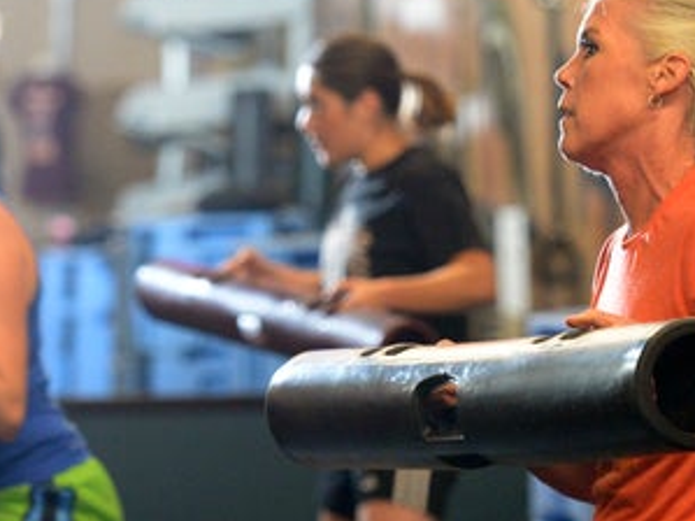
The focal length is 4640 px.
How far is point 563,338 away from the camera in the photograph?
3.90 metres

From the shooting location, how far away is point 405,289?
8.06 meters

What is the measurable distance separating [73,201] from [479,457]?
13592 mm

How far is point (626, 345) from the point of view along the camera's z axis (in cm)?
373

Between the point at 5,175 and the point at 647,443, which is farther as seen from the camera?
the point at 5,175

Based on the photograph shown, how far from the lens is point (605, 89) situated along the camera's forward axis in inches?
178

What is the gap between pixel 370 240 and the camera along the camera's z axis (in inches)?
333

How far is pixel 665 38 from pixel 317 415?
1.65 ft

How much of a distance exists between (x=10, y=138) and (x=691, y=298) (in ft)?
45.1

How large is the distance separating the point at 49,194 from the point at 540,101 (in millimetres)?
1909

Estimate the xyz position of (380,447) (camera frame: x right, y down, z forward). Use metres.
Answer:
(0.03, 0.17, 4.29)

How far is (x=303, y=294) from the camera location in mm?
7383

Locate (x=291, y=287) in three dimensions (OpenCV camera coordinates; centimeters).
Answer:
(-9, 4, 768)

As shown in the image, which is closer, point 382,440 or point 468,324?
point 382,440

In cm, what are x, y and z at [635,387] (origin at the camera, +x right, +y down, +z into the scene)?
(23, 10, 366)

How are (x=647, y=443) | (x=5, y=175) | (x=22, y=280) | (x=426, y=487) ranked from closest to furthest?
1. (x=647, y=443)
2. (x=22, y=280)
3. (x=426, y=487)
4. (x=5, y=175)

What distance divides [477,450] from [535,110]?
13.7 metres

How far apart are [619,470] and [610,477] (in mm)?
18

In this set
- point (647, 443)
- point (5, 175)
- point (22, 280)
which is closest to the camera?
point (647, 443)

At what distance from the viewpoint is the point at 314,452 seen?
449cm

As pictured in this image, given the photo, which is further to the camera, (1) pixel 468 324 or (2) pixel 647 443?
(1) pixel 468 324

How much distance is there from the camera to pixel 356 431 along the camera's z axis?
432 cm

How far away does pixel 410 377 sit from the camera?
164 inches
